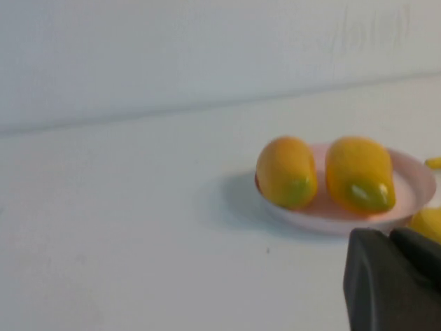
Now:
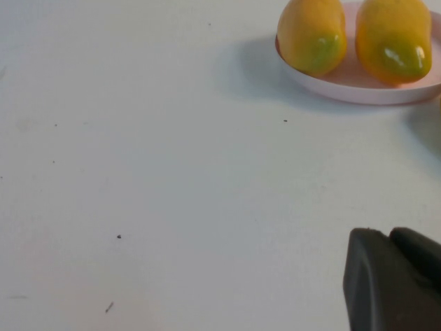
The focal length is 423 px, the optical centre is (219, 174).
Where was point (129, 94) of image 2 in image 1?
[120, 230]
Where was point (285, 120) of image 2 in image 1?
[268, 250]
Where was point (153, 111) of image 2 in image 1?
[143, 246]
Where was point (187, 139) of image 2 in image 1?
[175, 274]
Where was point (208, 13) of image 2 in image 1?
[194, 151]
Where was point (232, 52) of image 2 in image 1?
[217, 186]
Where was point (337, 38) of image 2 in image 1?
[308, 179]
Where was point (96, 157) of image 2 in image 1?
[86, 296]
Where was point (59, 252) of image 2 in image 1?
out of view
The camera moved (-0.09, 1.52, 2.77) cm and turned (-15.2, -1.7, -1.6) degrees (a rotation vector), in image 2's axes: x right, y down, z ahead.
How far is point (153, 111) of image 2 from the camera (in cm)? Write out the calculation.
Match in image 1: (143, 246)
Lens distortion: small
Corrected for the turn = (143, 246) rotated by (15.2, 1.7, 1.6) degrees = (156, 131)
Disparity in y = 131 - 111 = 20 px
Pixels from centre = 131 - 174 = -43 px
Depth = (focal length * move down - pixels from centre * move ahead) / disparity = (423 * 1.52 - (-43) * 2.77) / 20 = (642.96 - (-119.11)) / 20 = 762.07 / 20 = 38.1 cm
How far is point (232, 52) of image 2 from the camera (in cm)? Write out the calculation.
Match in image 1: (217, 186)
Lens distortion: small
Corrected for the turn = (217, 186) rotated by (15.2, 1.7, 1.6) degrees = (231, 72)
Disparity in y = 72 - 52 = 20 px
Pixels from centre = 72 - 174 = -102 px
Depth = (focal length * move down - pixels from centre * move ahead) / disparity = (423 * 1.52 - (-102) * 2.77) / 20 = (642.96 - (-282.54)) / 20 = 925.5 / 20 = 46.3 cm
